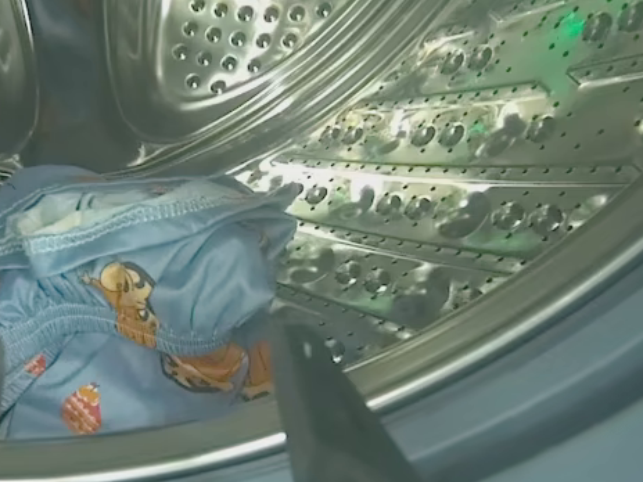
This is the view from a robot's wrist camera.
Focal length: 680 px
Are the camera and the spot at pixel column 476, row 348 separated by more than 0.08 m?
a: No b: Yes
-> b
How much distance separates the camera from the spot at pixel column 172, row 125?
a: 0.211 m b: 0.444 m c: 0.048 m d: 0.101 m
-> b
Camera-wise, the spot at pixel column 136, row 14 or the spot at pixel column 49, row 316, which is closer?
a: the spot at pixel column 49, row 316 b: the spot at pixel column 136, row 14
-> a
